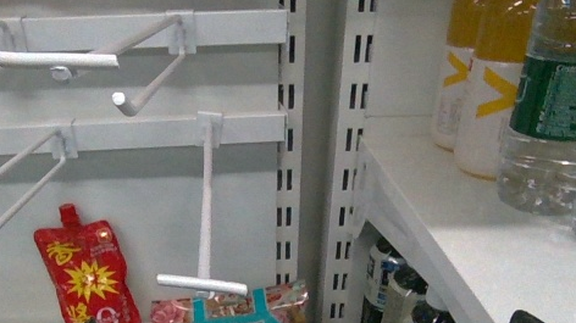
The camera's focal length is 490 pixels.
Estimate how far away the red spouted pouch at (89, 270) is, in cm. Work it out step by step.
Real size ≈ 8.6 cm
Edges: (53, 284), (123, 258)
Size in pixels = √((123 - 53)² + (284 - 258)²) = 75 px
Distance = focal length × real size / size in pixels = 490 × 8.6 / 75 = 56.2 cm
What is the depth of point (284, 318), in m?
0.575
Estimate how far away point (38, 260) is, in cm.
57.4
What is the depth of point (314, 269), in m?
0.665
